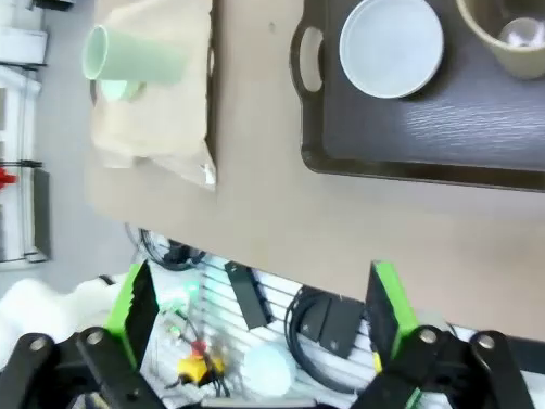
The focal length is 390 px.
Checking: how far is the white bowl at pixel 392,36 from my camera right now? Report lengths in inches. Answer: 15.9
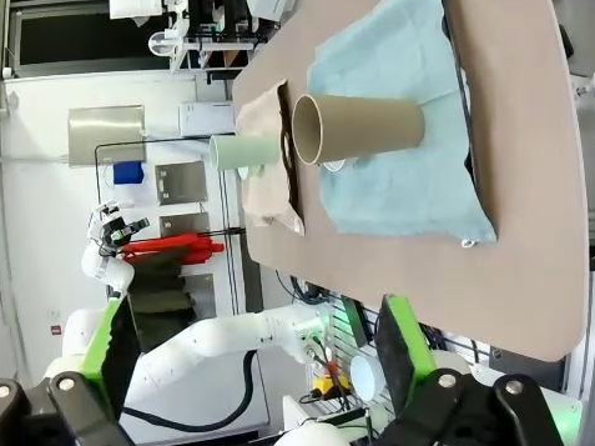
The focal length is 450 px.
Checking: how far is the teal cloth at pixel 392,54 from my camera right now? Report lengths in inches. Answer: 23.9
